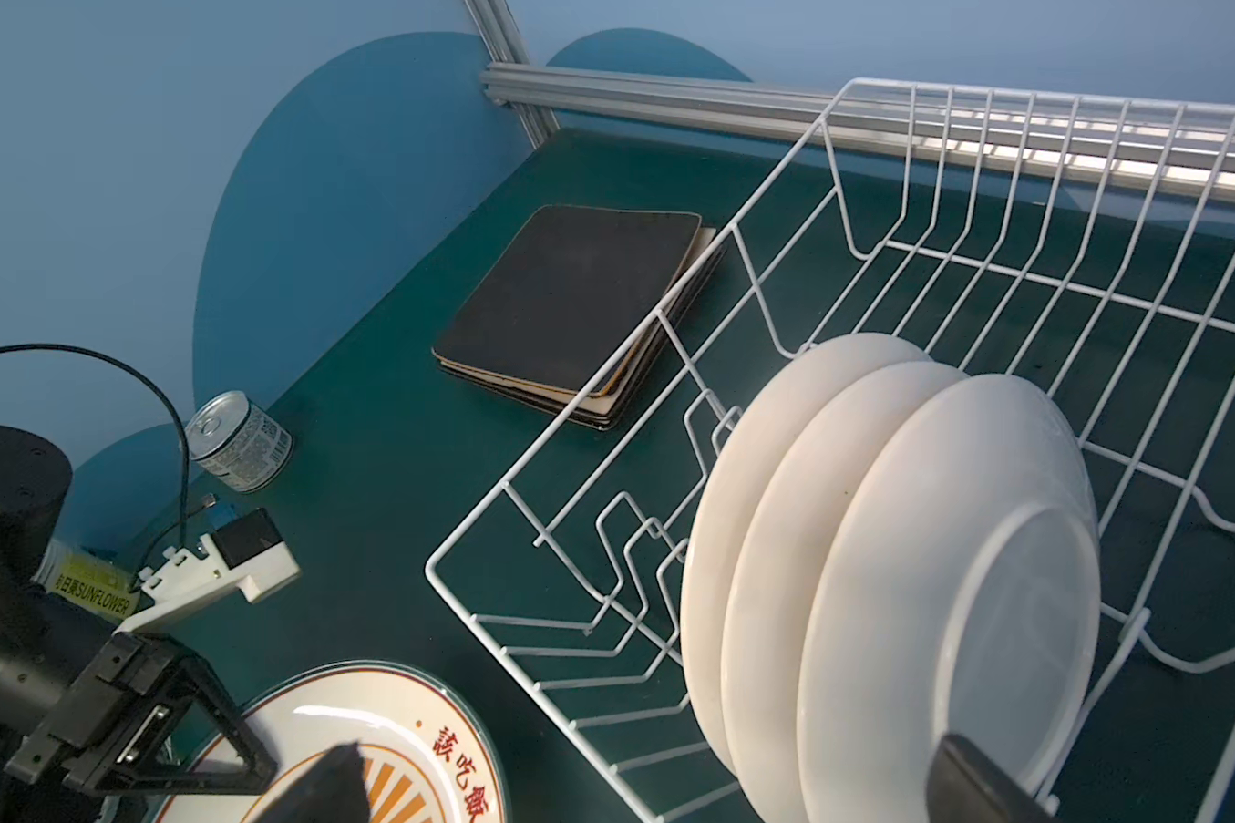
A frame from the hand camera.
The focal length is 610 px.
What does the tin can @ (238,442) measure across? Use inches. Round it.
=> 4 inches
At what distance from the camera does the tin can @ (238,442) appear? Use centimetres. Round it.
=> 59 centimetres
